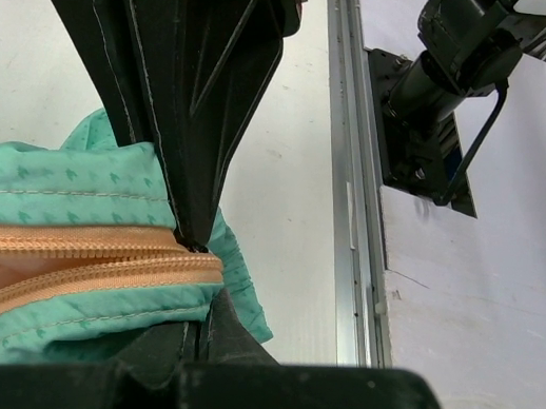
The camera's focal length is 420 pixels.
gripper tip distance to the zipper at (189, 267) (m) ... 0.047
